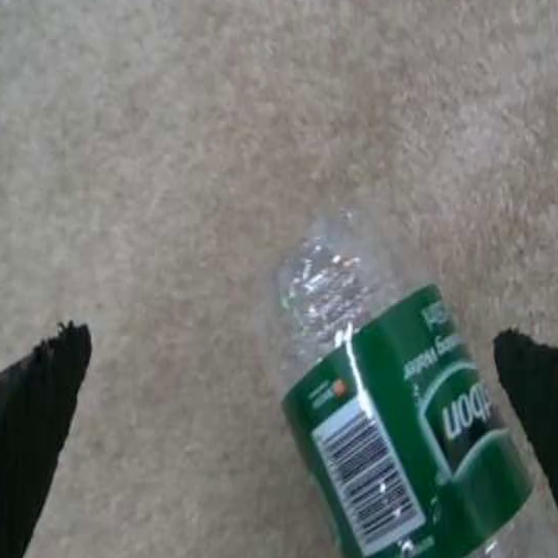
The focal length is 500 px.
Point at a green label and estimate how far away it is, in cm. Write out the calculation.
Location: (406, 446)
Endpoints: (320, 486), (490, 402)
Size in the image = √((490 - 320)² + (486 - 402)²) = 190 px
Actual size ≈ 5.0 cm
Depth = focal length × actual size / size in the image = 500 × 5.0 / 190 = 13.2 cm
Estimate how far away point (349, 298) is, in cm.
14.1
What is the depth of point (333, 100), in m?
0.22
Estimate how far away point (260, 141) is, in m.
0.22
